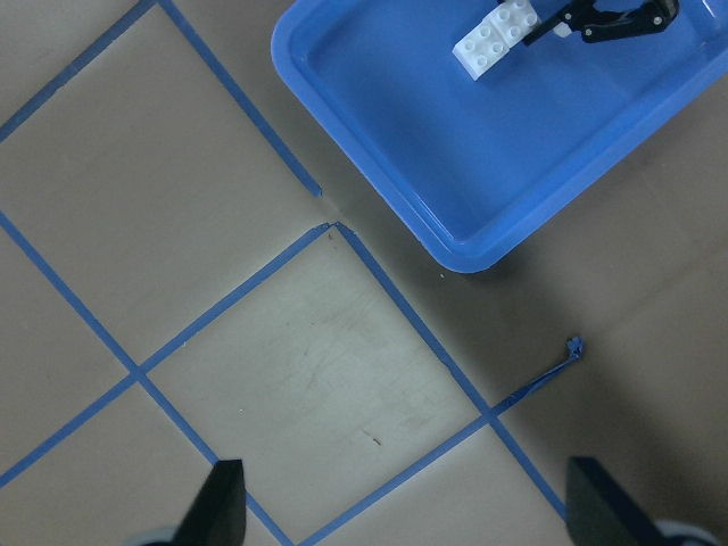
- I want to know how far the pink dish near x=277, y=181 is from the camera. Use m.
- The camera can't see the pink dish from here.
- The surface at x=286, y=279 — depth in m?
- 0.483 metres
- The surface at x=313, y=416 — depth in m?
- 0.506 metres
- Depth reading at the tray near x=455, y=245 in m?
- 0.467 metres
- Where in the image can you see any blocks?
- x=497, y=35
